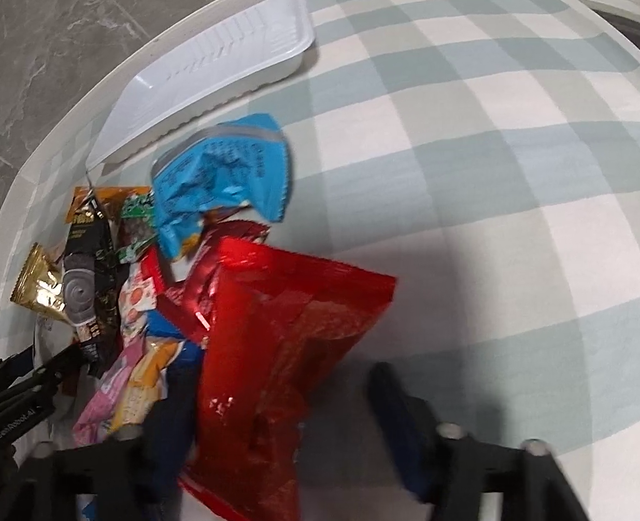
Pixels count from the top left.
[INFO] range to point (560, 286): 10.9cm
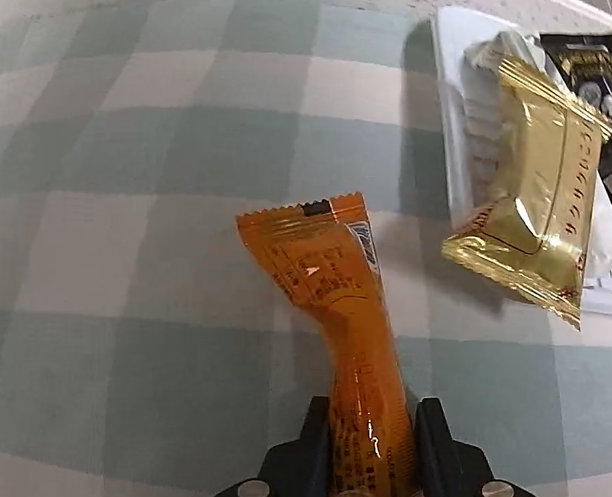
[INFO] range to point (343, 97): 21.6cm
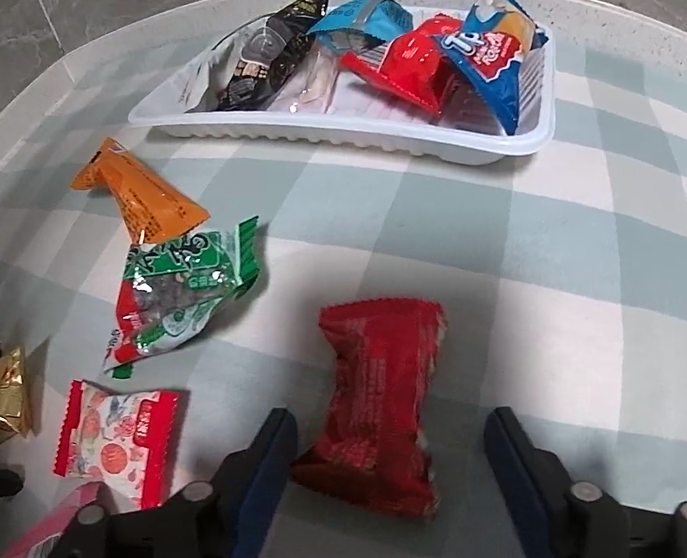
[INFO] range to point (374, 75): 20.4cm
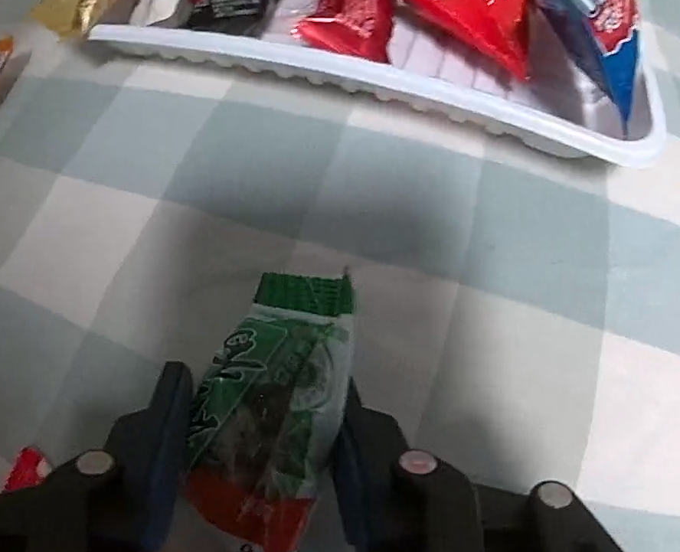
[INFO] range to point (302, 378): 9.9cm
